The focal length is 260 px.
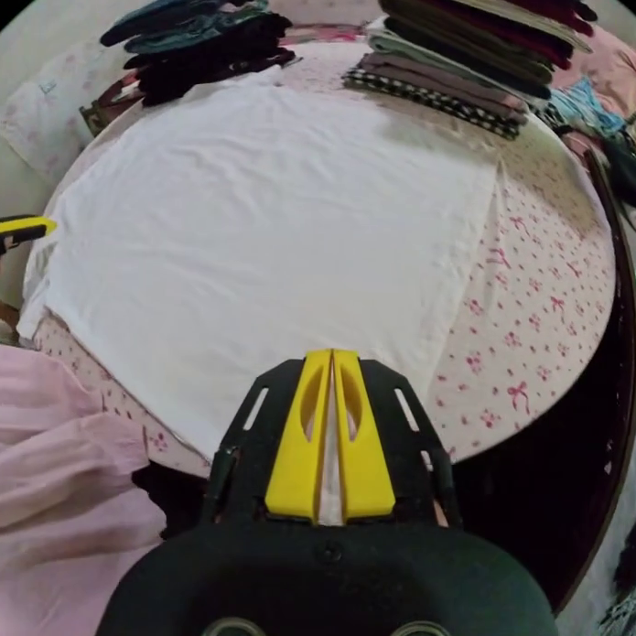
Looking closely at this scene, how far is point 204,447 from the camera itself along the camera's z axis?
163 mm

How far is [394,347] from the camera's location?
0.18 metres

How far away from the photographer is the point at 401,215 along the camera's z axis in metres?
0.23

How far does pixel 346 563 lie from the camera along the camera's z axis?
0.04 m

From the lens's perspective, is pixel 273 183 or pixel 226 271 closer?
pixel 226 271

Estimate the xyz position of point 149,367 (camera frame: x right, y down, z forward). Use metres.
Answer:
(-0.144, 0.038, 0.189)

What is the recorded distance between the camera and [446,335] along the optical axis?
18.5 cm

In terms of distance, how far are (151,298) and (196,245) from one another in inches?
2.62

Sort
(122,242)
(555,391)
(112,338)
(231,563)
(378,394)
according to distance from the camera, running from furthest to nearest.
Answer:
1. (122,242)
2. (112,338)
3. (555,391)
4. (378,394)
5. (231,563)

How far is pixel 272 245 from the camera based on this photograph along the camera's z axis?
226 millimetres

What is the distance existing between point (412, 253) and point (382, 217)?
4.8 cm

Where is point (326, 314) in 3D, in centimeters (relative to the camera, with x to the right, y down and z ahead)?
(0.6, -0.3, 19.7)

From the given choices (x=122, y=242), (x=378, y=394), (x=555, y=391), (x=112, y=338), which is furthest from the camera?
(x=122, y=242)

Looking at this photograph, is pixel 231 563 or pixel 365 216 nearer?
pixel 231 563

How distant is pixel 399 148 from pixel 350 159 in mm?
71

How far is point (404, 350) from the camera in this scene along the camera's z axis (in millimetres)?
182

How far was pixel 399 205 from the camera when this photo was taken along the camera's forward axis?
0.24 meters

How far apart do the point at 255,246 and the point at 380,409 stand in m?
0.19

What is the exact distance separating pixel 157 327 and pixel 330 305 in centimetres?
15.3

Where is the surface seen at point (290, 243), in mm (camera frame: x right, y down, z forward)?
(-25, -66, 225)

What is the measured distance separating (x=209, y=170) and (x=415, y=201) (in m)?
0.25

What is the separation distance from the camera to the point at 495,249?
0.22 meters

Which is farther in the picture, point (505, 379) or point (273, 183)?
point (273, 183)
